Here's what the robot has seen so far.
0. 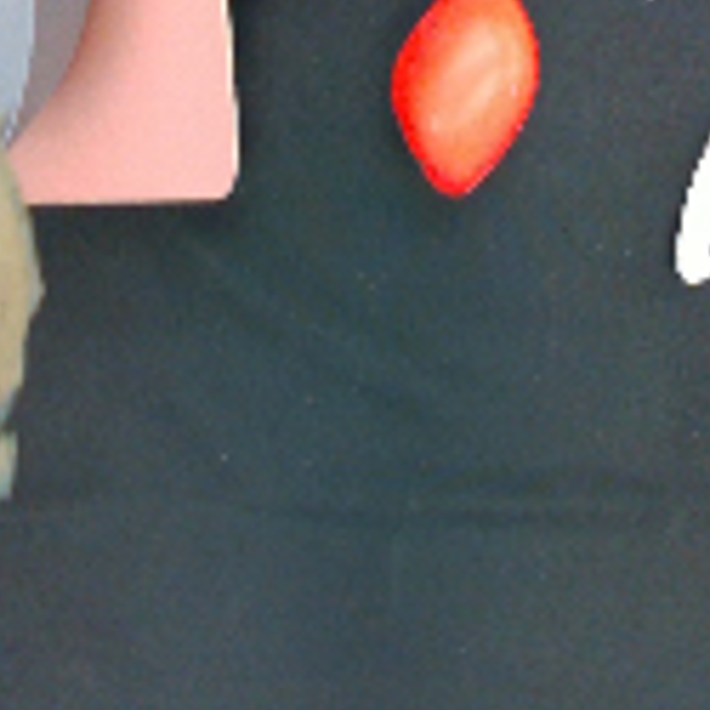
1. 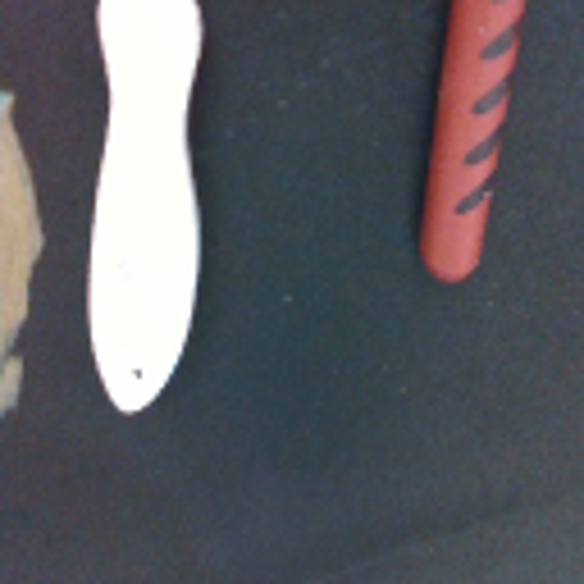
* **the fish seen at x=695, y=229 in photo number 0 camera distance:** 34 cm
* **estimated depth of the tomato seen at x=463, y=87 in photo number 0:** 28 cm
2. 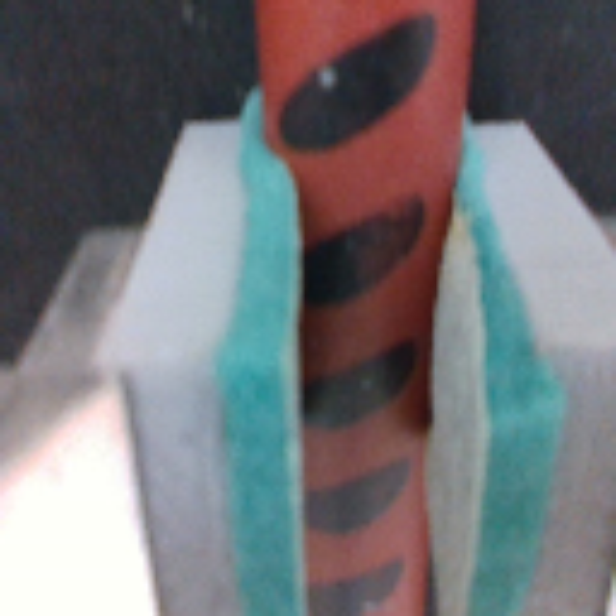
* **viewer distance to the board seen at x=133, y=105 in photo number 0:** 27 cm
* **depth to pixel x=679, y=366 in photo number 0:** 37 cm
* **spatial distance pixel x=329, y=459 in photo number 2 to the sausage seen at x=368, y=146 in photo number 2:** 3 cm
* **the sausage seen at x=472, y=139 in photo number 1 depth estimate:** 18 cm
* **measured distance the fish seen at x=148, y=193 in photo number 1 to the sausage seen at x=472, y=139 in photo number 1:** 11 cm
